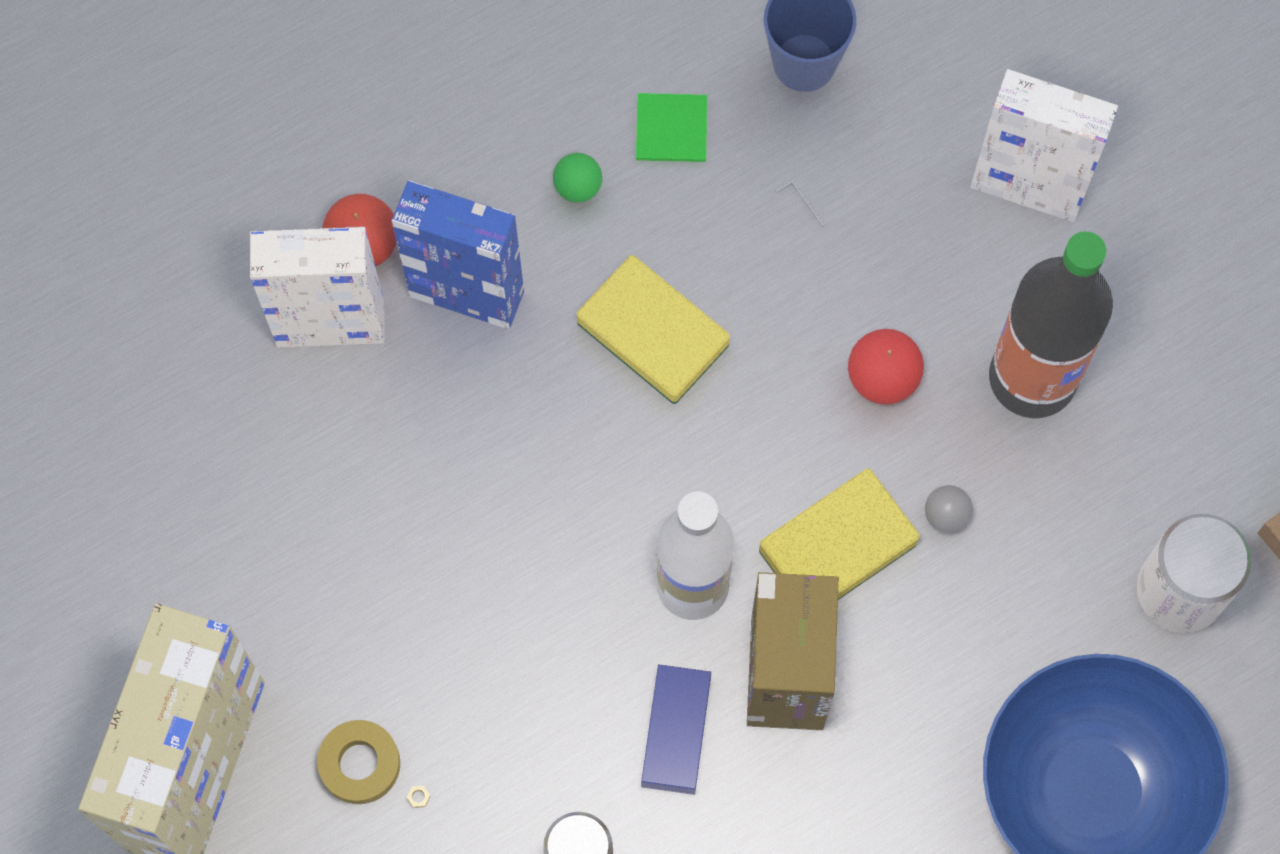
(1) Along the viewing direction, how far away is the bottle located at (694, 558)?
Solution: Its depth is about 7.2 ft.
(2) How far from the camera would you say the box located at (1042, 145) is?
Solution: Depth: 7.6 ft.
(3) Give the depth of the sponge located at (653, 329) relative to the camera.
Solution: It's roughly 7.8 ft from the lens.
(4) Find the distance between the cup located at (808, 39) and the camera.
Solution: Roughly 8.2 ft.
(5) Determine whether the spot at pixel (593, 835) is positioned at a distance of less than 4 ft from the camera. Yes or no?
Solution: no
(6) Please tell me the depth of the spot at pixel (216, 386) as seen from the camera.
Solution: Approximately 7.9 ft.
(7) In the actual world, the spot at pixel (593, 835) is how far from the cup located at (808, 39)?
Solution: About 2.5 ft apart.
